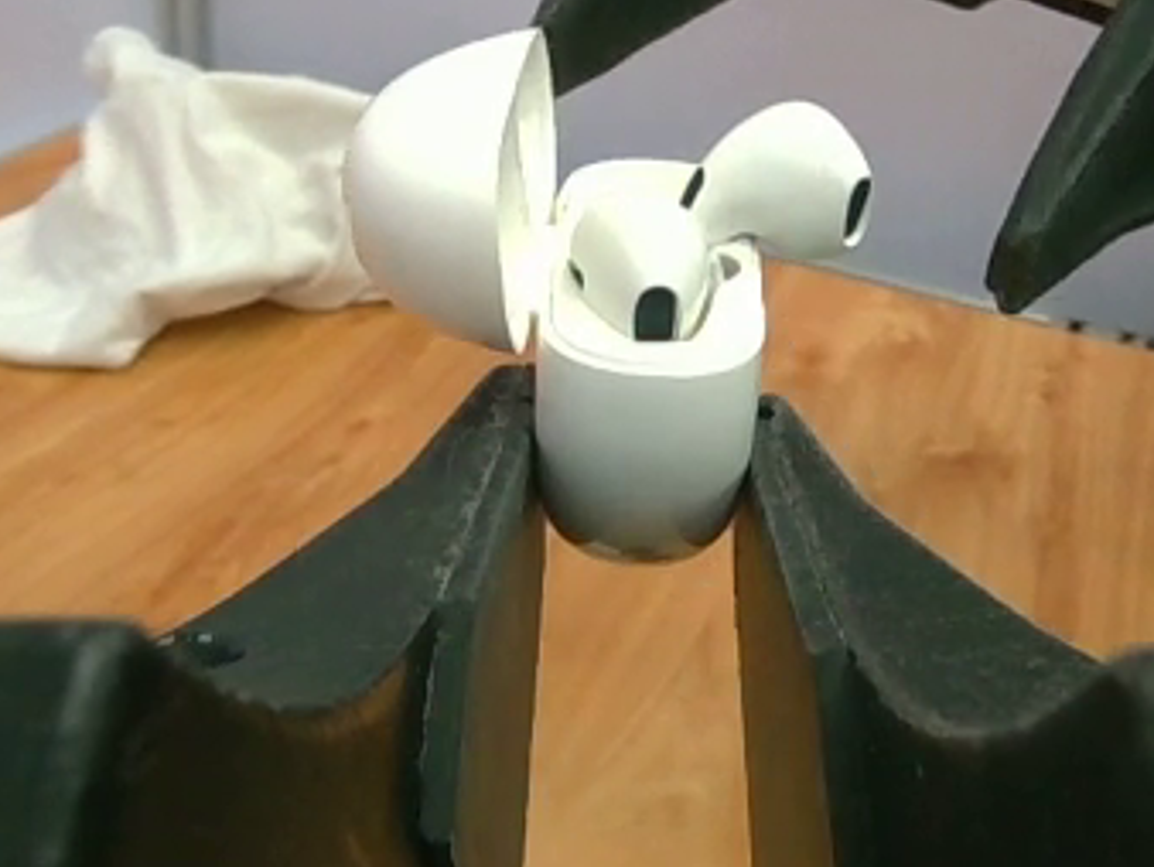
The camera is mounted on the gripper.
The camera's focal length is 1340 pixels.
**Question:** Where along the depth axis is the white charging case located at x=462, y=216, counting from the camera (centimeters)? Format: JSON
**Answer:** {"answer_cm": 11.4}

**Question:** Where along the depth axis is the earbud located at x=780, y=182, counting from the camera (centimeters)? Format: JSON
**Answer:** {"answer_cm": 12.6}

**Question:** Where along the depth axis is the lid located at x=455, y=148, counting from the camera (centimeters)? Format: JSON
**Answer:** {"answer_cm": 11.6}

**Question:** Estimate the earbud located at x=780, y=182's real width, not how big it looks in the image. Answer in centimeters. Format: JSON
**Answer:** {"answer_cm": 1.7}

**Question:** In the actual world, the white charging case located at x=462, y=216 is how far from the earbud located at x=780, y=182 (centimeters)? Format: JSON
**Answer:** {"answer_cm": 3.1}

